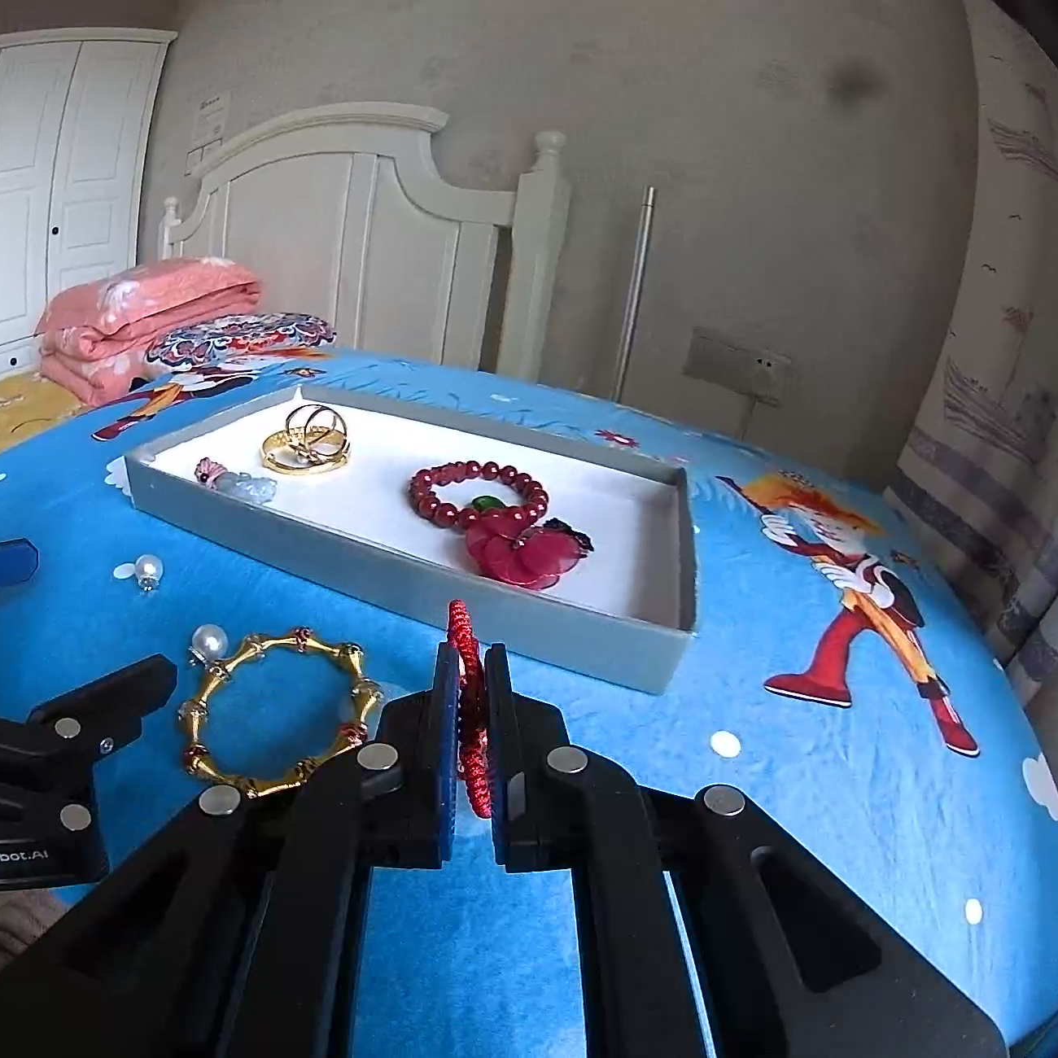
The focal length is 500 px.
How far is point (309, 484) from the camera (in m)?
0.28
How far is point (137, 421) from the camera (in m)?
0.36
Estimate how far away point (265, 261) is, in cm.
113.1
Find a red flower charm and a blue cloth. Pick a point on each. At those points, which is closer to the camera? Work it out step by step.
Red flower charm: pixel (513, 553), depth ≈ 21.2 cm
Blue cloth: pixel (472, 953), depth ≈ 9.3 cm
Compare the depths: 9.3 < 21.2
Closer: blue cloth
